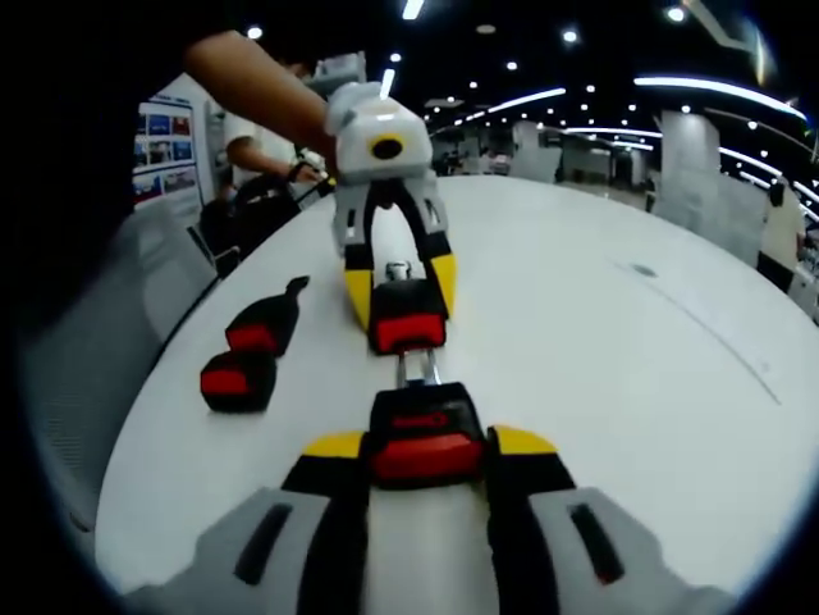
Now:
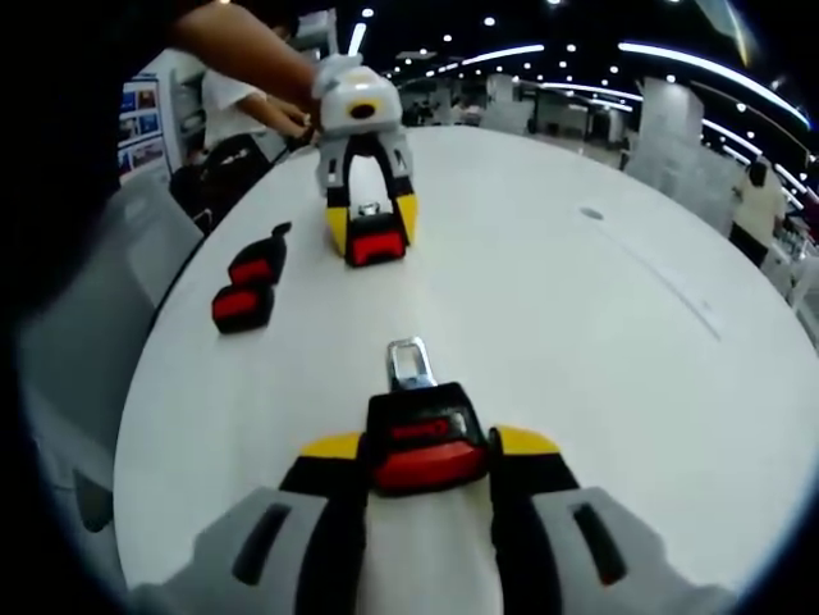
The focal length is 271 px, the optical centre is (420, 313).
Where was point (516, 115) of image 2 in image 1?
[543, 164]
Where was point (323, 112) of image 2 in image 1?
[339, 151]
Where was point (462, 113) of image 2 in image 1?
[491, 162]
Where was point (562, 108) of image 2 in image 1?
[586, 153]
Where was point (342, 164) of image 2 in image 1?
[362, 216]
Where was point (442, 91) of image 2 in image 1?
[470, 140]
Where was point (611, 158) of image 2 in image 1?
[635, 200]
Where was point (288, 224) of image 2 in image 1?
[305, 279]
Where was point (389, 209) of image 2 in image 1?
[421, 273]
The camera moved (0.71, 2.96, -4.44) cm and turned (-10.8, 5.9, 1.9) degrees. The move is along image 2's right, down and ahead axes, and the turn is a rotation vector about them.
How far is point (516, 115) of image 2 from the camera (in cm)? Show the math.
Match in image 1: (543, 164)
Lens distortion: too large to triangulate
Estimated depth ≈ 117.0 cm
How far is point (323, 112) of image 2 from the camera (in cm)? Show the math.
Match in image 1: (339, 151)
Lens distortion: too large to triangulate
Estimated depth ≈ 18.1 cm
